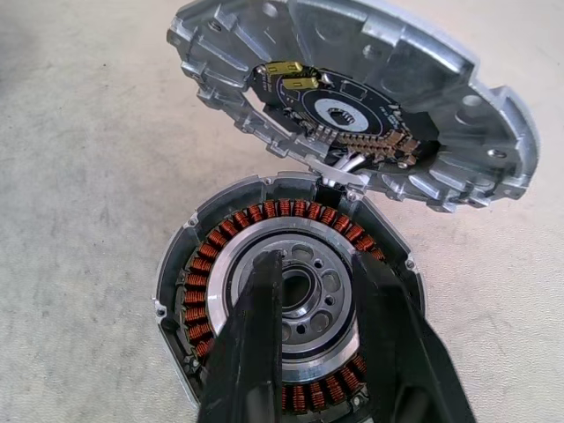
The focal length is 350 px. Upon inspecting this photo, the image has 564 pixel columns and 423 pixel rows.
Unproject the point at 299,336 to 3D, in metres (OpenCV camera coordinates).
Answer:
(0.006, 0.039, 0.106)

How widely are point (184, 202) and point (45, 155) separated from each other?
7.1 centimetres

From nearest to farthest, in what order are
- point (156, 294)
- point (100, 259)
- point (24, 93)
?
point (156, 294), point (100, 259), point (24, 93)

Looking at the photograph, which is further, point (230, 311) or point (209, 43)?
point (230, 311)

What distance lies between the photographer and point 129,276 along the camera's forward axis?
0.441ft

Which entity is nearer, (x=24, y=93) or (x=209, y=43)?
(x=209, y=43)

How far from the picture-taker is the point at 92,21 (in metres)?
0.210

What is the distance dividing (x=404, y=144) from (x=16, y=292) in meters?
0.144

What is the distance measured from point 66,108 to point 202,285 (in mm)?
127

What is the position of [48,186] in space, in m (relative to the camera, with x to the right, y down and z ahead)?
(-0.101, -0.010, 0.152)

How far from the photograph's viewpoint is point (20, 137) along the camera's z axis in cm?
16.5

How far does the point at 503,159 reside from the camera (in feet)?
0.211

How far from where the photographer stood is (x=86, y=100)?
17.8 centimetres

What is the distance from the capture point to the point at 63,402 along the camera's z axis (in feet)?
0.373

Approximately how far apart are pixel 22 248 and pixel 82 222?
0.078 feet

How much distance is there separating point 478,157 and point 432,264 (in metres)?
0.083

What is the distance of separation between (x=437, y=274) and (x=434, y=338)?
82 mm

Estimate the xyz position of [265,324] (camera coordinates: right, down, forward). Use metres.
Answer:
(-0.002, 0.022, 0.068)

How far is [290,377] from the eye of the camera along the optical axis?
0.332ft

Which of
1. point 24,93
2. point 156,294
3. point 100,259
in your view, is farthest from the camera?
point 24,93

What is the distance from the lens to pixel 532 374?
122 mm

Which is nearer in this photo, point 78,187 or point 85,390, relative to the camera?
point 85,390

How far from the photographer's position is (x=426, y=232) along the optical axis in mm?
148
